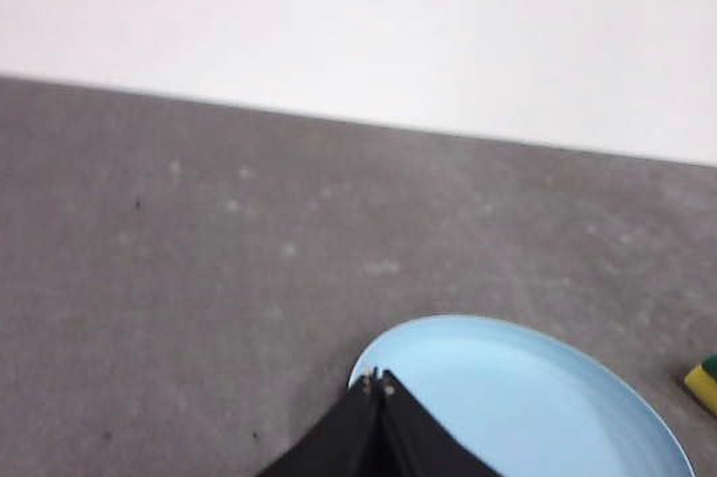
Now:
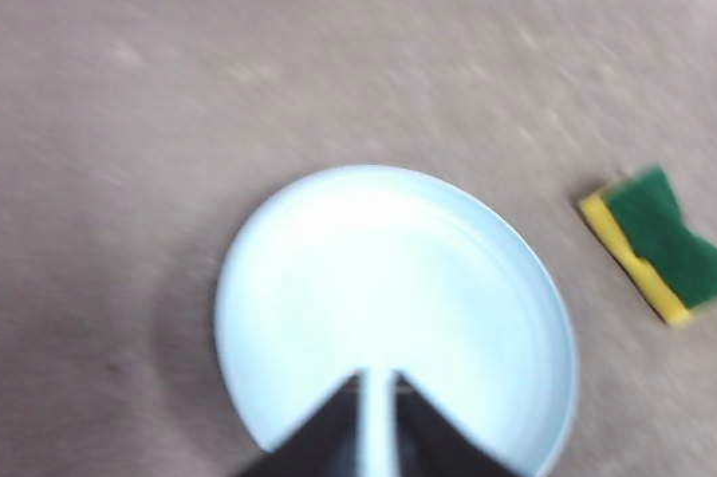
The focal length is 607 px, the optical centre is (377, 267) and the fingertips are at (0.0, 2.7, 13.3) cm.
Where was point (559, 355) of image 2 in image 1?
out of view
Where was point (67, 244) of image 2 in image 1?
[234, 350]
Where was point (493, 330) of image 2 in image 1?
[607, 462]
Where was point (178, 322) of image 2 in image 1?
[312, 413]
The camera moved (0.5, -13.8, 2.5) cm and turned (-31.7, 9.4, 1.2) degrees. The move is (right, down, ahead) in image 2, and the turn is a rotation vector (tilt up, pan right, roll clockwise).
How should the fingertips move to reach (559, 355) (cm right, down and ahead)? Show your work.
Same point in image 1: out of view, so can't triangulate
Depth by eye ≈ 35.4 cm
Right of the camera = (x − centre x) × depth / focal length = (559 − 377) × 35.4 / 607 = 10.6 cm
Down from the camera = (y − centre y) × depth / focal length = (355 − 267) × 35.4 / 607 = 5.1 cm
Offset = (right, down, depth) − fingertips = (10.6, 5.1, 35.4) − (0.0, 2.7, 13.3) = (10.6, 2.4, 22.1) cm
Between the fingers? no
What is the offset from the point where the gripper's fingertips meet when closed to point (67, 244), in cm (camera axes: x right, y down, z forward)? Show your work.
Same point in image 1: (234, 350)
Lens distortion: small
Corrected for the turn = (234, 350) rotated by (31.7, -9.4, -1.2) degrees = (102, -4)
Shift in y = -4 − 244 = -248 px
Pixels from centre = -4 − 267 = -271 px
Depth = (focal length × move down − pixels from centre × move ahead) / shift = (607 × (-13.8) − (-271) × 2.5) / (-248) = (-8376.6 − (-677.5)) / (-248) = -7699.1 / (-248) = 31.0 cm
Right of the camera = (x − centre x) × depth / focal length = (67 − 377) × 31.0 / 607 = -15.8 cm
Down from the camera = (y − centre y) × depth / focal length = (244 − 267) × 31.0 / 607 = -1.2 cm
Offset = (right, down, depth) − fingertips = (-15.8, -1.2, 31.0) − (0.0, 2.7, 13.3) = (-15.8, -3.9, 17.7) cm
Between the fingers? no
